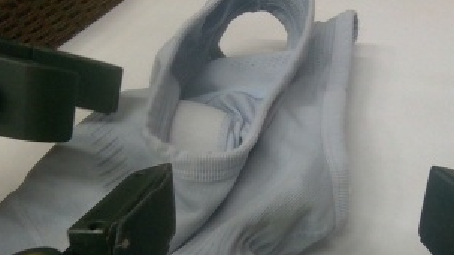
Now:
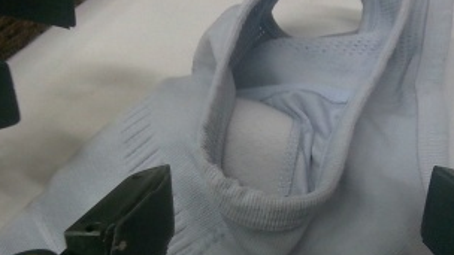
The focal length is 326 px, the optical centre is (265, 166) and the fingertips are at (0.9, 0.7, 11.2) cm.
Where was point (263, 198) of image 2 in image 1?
[194, 154]
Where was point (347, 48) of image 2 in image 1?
[271, 62]
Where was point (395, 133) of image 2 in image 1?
[306, 118]
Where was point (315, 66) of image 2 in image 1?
[246, 76]
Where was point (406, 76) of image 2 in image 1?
[319, 80]
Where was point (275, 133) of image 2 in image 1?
[211, 121]
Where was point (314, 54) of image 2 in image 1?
[245, 67]
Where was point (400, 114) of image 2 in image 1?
[312, 105]
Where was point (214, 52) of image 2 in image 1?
[160, 65]
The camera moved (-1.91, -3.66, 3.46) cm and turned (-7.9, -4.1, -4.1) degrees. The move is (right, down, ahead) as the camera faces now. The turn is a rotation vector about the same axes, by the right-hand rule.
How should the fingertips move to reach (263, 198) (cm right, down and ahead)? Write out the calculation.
In image 1: (194, 154)
Lens distortion: small
Corrected for the turn = (194, 154) rotated by (7.9, 4.1, 4.1) degrees = (220, 105)
Disparity in y = 105 - 198 = -93 px
Pixels from centre = 105 - 166 = -61 px
Depth = (focal length * move down - pixels from centre * move ahead) / disparity = (326 * (-3.66) - (-61) * 3.46) / (-93) = (-1193.16 - (-211.06)) / (-93) = -982.1 / (-93) = 10.6 cm
Right of the camera = (x - centre x) * depth / focal length = (263 - 265) * 10.6 / 326 = -0.1 cm
Down from the camera = (y - centre y) * depth / focal length = (198 - 166) * 10.6 / 326 = 1.0 cm
Offset = (right, down, depth) - fingertips = (-0.1, 1.0, 10.6) - (0.9, 0.7, 11.2) = (-1.0, 0.3, -0.6) cm
If I closed now, would that point be between the fingertips? yes
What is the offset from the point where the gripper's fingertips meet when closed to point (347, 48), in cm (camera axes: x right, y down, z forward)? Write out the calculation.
In image 1: (271, 62)
Lens distortion: small
Corrected for the turn = (271, 62) rotated by (7.9, 4.1, 4.1) degrees = (305, 11)
Disparity in x = 305 - 347 = -42 px
Pixels from centre = 305 - 265 = 40 px
Depth = (focal length * move right - pixels from centre * move ahead) / disparity = (326 * (-1.91) - 40 * 3.46) / (-42) = (-622.66 - 138.4) / (-42) = -761.06 / (-42) = 18.1 cm
Right of the camera = (x - centre x) * depth / focal length = (347 - 265) * 18.1 / 326 = 4.6 cm
Down from the camera = (y - centre y) * depth / focal length = (48 - 166) * 18.1 / 326 = -6.6 cm
Offset = (right, down, depth) - fingertips = (4.6, -6.6, 18.1) - (0.9, 0.7, 11.2) = (3.7, -7.3, 6.9) cm
If I closed now, would that point be between the fingertips? no
